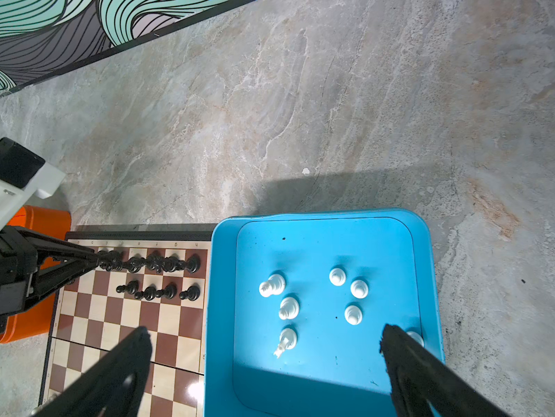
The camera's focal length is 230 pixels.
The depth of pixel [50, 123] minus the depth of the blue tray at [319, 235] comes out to 0.20 metres.
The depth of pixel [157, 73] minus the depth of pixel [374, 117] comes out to 0.12 metres.
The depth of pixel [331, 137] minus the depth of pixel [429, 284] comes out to 0.09 metres.
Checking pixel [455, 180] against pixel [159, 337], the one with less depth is pixel [455, 180].
